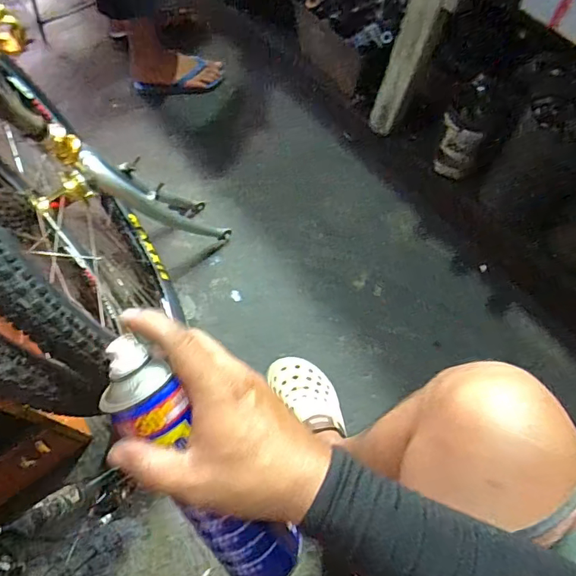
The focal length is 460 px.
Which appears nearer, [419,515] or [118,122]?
[419,515]

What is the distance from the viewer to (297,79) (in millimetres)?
1206

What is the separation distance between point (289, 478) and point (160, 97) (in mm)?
1182

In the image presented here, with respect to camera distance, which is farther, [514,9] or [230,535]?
[514,9]

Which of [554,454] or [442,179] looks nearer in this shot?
[554,454]

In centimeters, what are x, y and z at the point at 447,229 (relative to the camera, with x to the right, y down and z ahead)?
(37.1, -13.8, 109.4)

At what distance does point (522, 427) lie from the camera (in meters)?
0.359

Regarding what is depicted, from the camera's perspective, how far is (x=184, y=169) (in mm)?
1103

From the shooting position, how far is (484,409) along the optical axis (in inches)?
14.53

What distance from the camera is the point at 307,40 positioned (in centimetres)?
114.7

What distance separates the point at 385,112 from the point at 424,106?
85 millimetres

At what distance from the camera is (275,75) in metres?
1.233

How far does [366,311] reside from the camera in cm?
101.2

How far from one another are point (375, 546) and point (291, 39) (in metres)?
1.194

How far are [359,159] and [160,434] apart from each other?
1.042 metres

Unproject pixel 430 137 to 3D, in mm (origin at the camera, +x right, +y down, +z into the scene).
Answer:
(318, -340, 1046)

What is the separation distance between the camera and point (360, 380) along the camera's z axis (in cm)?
94.2

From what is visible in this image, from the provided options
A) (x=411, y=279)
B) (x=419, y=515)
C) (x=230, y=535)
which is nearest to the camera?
(x=419, y=515)

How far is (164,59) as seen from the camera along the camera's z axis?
1.214 metres

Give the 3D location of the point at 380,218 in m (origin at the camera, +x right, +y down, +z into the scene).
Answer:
(0.221, -0.170, 1.119)

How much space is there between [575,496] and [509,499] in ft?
0.153

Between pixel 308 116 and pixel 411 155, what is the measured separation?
1.017 feet

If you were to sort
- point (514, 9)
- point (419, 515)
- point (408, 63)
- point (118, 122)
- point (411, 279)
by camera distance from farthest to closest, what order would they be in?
1. point (118, 122)
2. point (411, 279)
3. point (408, 63)
4. point (514, 9)
5. point (419, 515)
